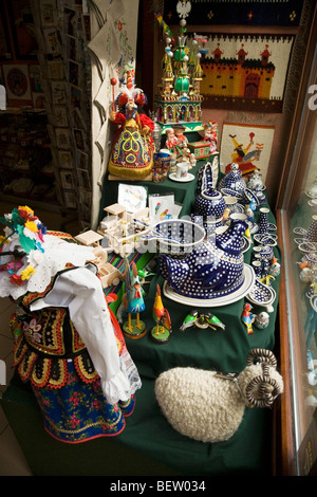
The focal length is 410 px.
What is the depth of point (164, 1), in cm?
179.3
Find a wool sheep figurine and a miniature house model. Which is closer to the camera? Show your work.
Wool sheep figurine: at (217, 396), depth ≈ 84.8 cm
Miniature house model: at (180, 86), depth ≈ 162.7 cm
Comparison: 84.8 < 162.7
Answer: wool sheep figurine
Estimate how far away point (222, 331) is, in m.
1.05
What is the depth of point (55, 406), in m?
0.88
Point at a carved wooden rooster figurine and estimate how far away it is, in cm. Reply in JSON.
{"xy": [161, 319], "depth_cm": 104.3}
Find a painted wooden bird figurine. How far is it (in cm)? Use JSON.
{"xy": [133, 301], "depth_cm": 102.4}
